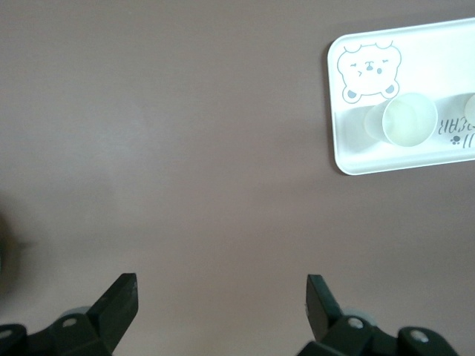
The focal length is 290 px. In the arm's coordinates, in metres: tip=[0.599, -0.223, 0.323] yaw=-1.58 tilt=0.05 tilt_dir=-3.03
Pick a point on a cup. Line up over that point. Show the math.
Cup: pixel (403, 122)
Spot straight below the gripper: (233, 192)
Error right in the picture: about 0.278 m
Error up in the picture: about 0.113 m
Picture right, in the arm's axes = (cos(yaw), sin(yaw)) = (cos(-1.58), sin(-1.58)) = (-0.009, -1.000)
Picture up, in the arm's axes = (-sin(yaw), cos(yaw)) = (1.000, -0.009)
Move = error right * picture right + error up * picture up = 0.278 * (-0.009, -1.000) + 0.113 * (1.000, -0.009) = (0.110, -0.279) m
Target = tip + move = (0.599, -0.223) + (0.110, -0.279) = (0.709, -0.502) m
Length of the move = sqrt(0.110^2 + (-0.279)^2) = 0.300 m
Lined up to begin with (within 0.02 m)? 0.300 >= 0.02, so no
